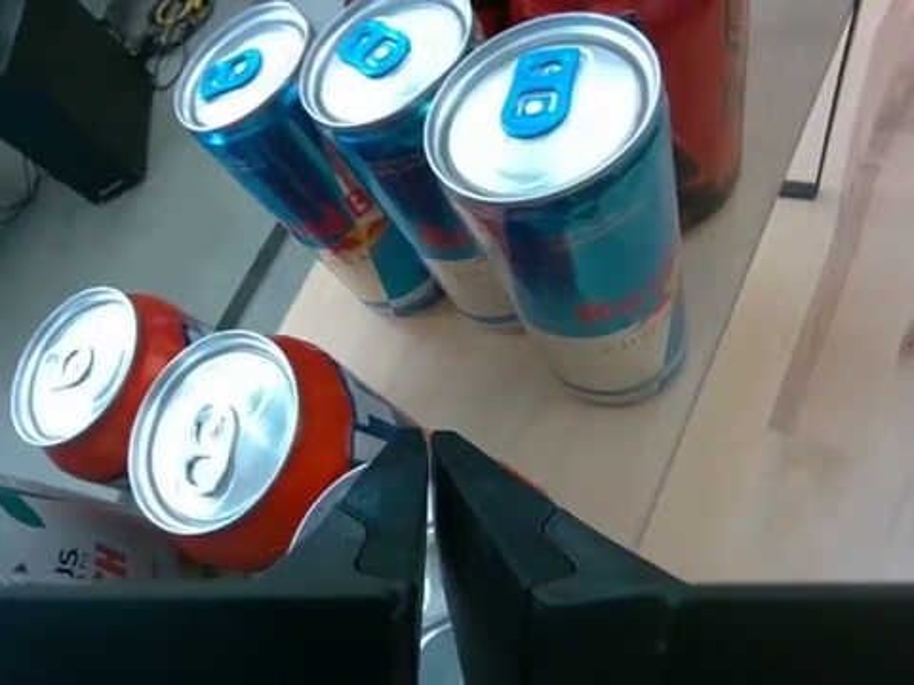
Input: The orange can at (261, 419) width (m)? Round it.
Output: about 0.06 meters
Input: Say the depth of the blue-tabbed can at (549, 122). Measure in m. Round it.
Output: about 0.13 meters
